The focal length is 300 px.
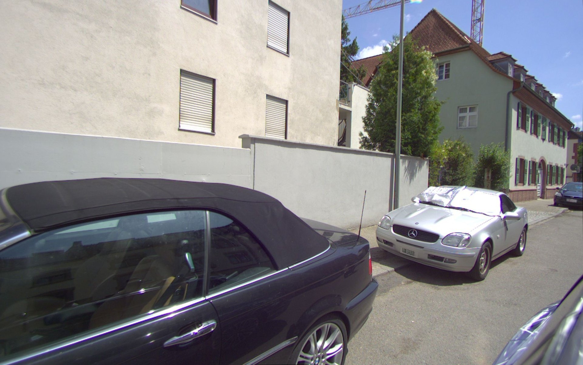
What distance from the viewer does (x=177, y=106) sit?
685 centimetres

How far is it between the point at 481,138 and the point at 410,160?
42.5 ft

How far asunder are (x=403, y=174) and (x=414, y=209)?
4114 mm

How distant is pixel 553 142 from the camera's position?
24.9 meters

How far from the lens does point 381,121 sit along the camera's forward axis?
33.2ft

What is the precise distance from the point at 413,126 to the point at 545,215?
8.53 meters

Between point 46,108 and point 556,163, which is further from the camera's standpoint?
point 556,163

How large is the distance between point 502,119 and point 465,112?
2.11 meters

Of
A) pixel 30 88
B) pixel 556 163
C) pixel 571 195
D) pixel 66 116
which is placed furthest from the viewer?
pixel 556 163

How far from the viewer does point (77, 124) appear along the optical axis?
5470 millimetres

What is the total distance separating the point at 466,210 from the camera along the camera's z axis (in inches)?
207

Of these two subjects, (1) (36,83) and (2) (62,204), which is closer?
(2) (62,204)

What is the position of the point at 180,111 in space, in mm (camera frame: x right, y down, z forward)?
(-2466, -1502, 6958)

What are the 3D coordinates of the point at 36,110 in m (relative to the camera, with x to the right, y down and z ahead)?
(-4.19, -1.10, 5.04)

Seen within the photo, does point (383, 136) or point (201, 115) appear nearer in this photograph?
point (201, 115)

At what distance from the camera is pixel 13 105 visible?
15.8ft

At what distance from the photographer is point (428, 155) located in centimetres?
1043

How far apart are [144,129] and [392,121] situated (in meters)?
7.45

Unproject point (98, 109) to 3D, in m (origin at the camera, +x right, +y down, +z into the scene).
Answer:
(-3.58, -1.26, 5.71)

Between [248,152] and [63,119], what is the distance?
3.29m

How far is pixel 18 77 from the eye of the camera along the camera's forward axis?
15.8ft

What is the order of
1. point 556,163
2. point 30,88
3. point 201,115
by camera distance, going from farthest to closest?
point 556,163 → point 201,115 → point 30,88

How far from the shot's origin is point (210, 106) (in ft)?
24.7
